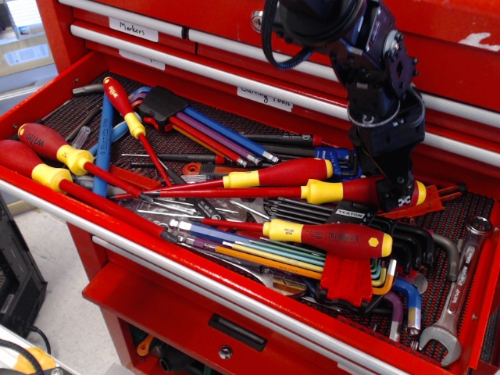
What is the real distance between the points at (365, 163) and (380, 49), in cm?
18.4
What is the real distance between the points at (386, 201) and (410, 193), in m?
0.021
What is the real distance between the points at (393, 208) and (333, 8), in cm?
23.9
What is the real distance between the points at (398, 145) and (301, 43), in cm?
16.7
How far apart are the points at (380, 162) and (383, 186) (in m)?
0.020
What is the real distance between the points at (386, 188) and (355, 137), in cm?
6.4
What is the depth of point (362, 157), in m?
0.457
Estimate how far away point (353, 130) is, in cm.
43.2
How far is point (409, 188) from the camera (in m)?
0.394
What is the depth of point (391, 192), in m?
0.392
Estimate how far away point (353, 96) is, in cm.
34.8
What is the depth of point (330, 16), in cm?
24.0
